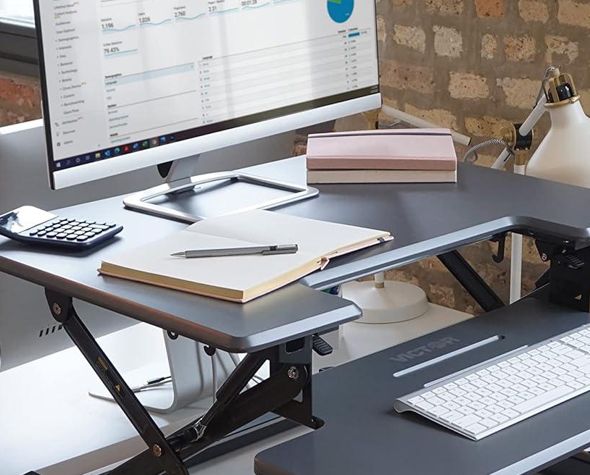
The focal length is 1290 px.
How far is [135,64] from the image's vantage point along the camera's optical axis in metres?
1.63

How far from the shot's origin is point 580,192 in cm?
180

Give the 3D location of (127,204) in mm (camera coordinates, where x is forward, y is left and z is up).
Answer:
(1759, 229, 45)

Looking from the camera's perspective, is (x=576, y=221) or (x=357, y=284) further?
(x=357, y=284)

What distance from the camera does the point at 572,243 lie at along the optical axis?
1.71 meters

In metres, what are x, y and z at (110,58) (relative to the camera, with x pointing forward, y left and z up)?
(1.60, 0.23, 0.22)

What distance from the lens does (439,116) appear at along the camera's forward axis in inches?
96.2

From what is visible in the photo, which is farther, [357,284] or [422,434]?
[357,284]

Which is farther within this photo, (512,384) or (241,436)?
(241,436)

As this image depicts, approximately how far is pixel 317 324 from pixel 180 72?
51cm

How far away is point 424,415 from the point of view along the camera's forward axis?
1407 millimetres

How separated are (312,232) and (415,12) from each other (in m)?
0.98

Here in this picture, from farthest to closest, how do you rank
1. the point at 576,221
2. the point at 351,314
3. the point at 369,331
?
the point at 369,331
the point at 576,221
the point at 351,314

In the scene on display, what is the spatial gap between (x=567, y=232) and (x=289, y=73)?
18.6 inches

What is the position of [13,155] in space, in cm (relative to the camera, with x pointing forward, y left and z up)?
(177, 39, 11)

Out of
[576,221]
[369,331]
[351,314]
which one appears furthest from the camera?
[369,331]

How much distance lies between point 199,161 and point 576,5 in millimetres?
718

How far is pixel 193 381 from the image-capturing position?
187 cm

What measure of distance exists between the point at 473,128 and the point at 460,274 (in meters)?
0.55

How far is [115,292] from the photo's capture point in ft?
4.63

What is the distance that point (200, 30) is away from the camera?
66.7 inches

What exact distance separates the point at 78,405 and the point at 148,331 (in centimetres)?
32

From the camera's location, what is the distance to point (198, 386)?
6.16 feet
